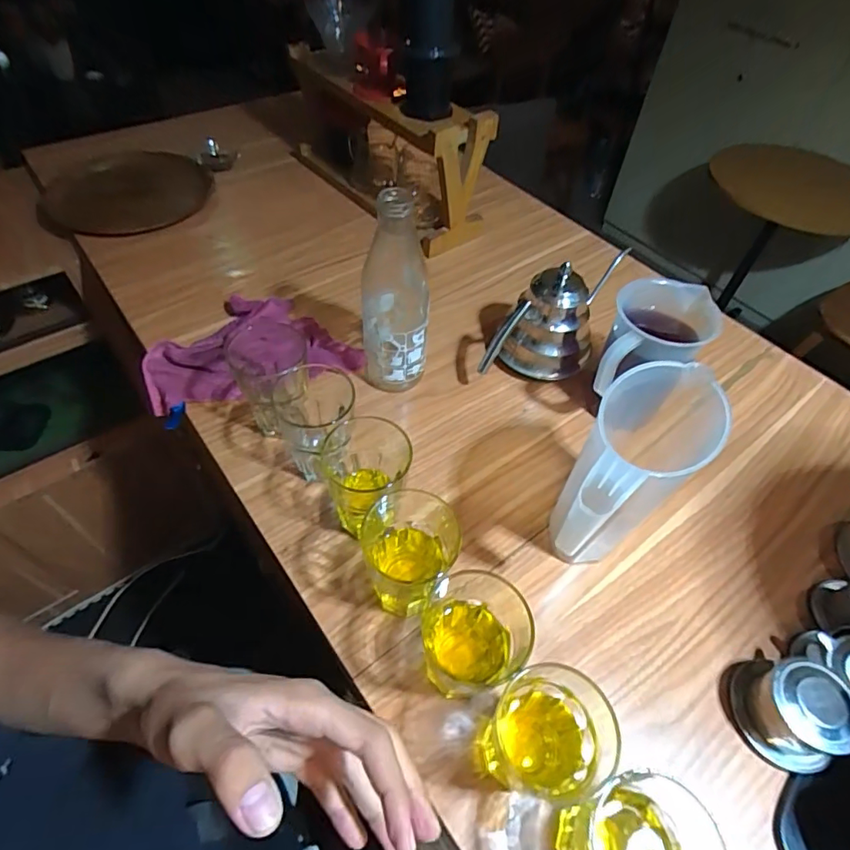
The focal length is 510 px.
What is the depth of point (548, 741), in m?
0.380
